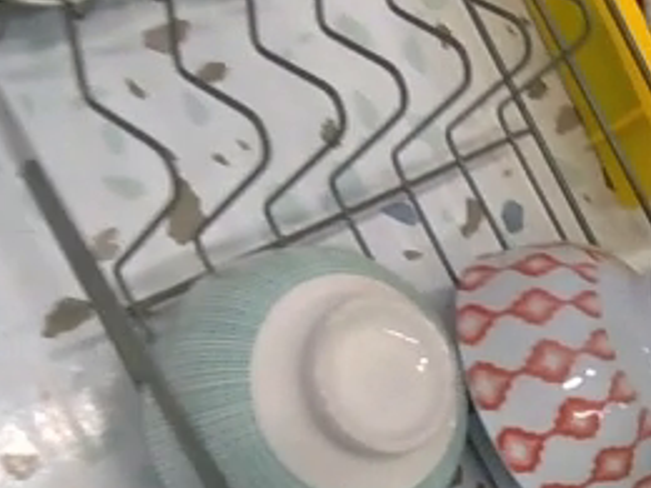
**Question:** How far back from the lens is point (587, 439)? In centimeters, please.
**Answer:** Roughly 31.0 cm

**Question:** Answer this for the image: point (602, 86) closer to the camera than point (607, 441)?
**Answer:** No

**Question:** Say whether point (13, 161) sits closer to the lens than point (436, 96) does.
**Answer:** Yes

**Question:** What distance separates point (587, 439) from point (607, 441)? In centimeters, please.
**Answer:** Roughly 0.7 cm

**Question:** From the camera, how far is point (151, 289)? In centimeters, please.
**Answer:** Roughly 35.4 cm

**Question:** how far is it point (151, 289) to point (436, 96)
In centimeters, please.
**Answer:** Roughly 16.0 cm

